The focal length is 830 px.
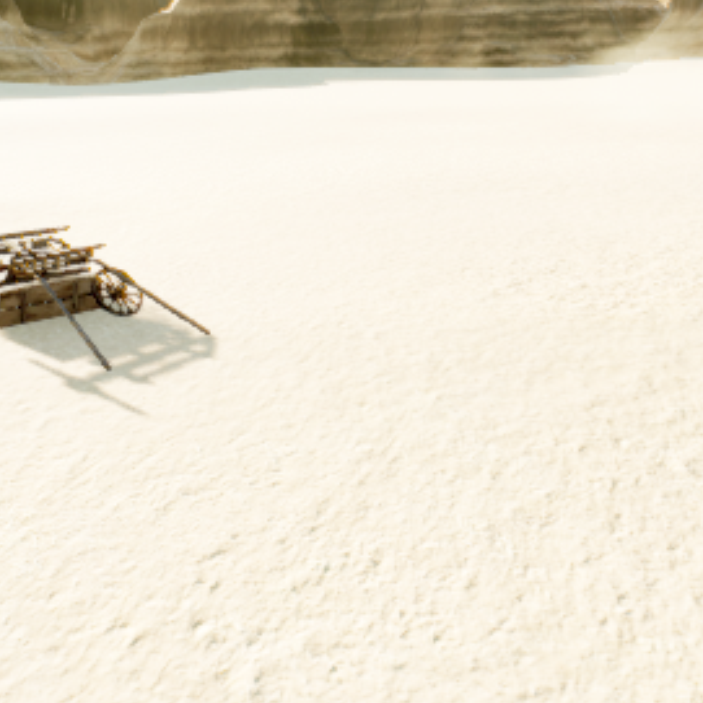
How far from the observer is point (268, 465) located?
675cm

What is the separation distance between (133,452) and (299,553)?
6.43 ft

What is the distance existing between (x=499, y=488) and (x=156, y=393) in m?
3.38

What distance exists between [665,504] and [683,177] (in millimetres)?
14911

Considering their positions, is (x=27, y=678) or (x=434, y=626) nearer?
(x=27, y=678)

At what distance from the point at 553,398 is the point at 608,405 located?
1.50 ft

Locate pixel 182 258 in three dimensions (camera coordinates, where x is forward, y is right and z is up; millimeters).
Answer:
(13000, -2695, 1532)

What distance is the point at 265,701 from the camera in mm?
4549

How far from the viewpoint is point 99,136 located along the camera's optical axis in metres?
33.3

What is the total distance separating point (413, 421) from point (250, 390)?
1.63m

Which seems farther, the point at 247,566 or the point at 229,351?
the point at 229,351

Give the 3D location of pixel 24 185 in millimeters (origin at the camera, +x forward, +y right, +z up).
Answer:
(20700, -8569, 4345)

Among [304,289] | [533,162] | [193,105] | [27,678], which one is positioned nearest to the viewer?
[27,678]

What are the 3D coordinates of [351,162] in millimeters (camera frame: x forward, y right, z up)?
(23263, -23, 5497)

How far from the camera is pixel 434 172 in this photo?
68.7ft

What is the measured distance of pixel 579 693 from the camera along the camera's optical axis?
4633 mm

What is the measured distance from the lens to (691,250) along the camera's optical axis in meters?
12.8

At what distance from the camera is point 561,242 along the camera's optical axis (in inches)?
531

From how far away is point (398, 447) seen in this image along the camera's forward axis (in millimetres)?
7018

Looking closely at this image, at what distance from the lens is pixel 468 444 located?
278 inches

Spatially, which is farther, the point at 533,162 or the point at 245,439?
the point at 533,162

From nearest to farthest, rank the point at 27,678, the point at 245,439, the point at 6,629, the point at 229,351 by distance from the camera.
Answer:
1. the point at 27,678
2. the point at 6,629
3. the point at 245,439
4. the point at 229,351

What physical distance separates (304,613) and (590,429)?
320cm
